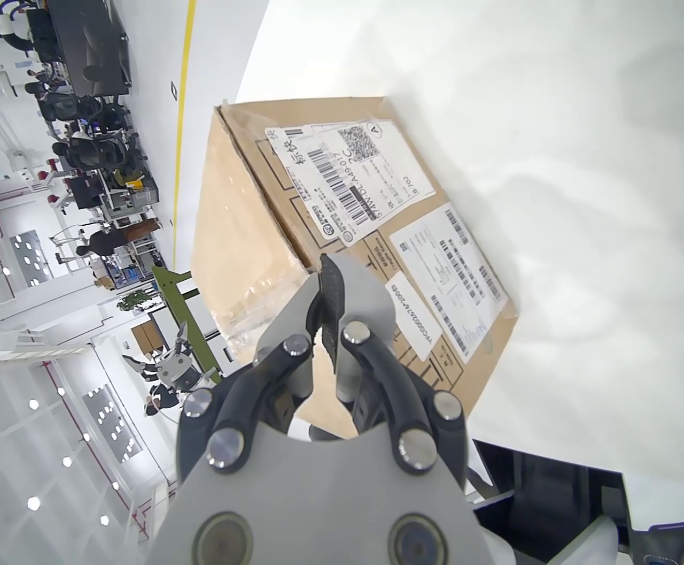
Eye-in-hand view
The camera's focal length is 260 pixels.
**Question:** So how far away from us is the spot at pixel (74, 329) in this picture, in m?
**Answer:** Its depth is about 5.212 metres.

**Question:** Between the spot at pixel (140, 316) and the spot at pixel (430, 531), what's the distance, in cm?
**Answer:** Somewhere around 705.6 centimetres.

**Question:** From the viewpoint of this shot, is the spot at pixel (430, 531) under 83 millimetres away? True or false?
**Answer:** true

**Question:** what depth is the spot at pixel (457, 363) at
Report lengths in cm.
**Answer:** Close to 16.3 centimetres.

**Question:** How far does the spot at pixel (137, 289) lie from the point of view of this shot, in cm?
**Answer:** Roughly 545.0 centimetres.

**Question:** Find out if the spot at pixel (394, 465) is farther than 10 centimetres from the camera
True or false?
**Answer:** false

